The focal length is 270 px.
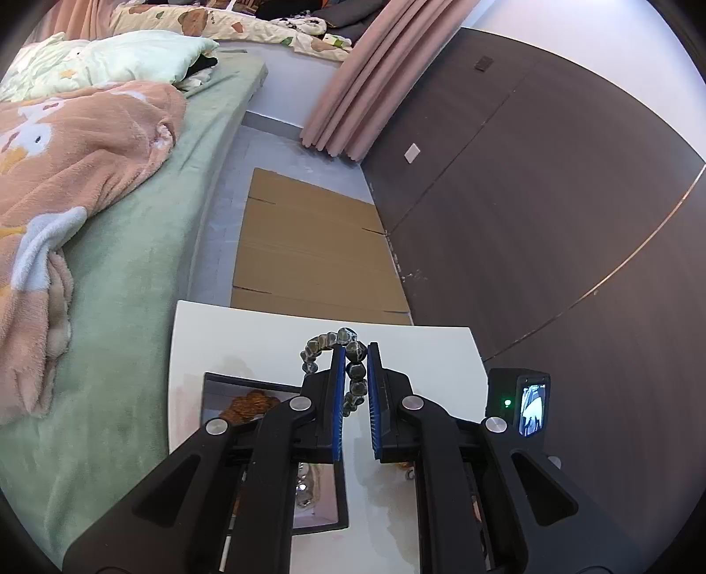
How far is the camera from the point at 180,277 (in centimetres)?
28.5

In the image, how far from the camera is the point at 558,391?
52.8 cm

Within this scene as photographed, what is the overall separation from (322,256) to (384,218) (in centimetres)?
50.4

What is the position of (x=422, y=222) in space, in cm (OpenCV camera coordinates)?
(29.9, -26.5, 113.0)

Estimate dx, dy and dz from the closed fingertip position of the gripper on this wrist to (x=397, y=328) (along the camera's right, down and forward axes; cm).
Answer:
(6.2, 2.7, 23.7)

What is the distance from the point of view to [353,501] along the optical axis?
0.659ft

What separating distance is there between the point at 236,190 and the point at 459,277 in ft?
3.10

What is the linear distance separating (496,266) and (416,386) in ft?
2.07

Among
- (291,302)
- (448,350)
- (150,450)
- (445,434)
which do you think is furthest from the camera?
(291,302)

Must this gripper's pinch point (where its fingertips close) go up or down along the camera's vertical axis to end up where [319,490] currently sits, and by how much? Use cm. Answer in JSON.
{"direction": "down", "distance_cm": 13.9}

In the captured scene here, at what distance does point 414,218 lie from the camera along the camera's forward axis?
1.18 m

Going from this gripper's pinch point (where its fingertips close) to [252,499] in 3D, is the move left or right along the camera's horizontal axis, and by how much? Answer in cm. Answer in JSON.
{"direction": "left", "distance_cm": 2.1}

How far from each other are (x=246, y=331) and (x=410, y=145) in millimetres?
1343

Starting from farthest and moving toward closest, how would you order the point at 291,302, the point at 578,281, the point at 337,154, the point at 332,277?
the point at 337,154 > the point at 332,277 > the point at 291,302 > the point at 578,281

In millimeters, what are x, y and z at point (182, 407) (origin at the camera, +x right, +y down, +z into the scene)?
(-145, 105, 180)

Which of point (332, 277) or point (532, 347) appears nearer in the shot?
point (532, 347)

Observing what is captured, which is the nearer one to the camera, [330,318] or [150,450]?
[150,450]

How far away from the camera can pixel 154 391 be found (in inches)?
7.06

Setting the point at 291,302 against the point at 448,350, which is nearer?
the point at 448,350

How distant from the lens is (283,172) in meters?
1.25

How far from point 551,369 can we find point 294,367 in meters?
0.69

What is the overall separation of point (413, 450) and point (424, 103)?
158.1cm

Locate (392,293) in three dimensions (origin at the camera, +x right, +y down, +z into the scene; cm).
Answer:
(16.4, 4.1, 112.2)

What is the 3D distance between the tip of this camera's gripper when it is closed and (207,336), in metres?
0.17

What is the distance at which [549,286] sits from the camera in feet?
2.03

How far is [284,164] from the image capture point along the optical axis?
130.4 centimetres

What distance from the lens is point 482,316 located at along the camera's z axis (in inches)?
31.87
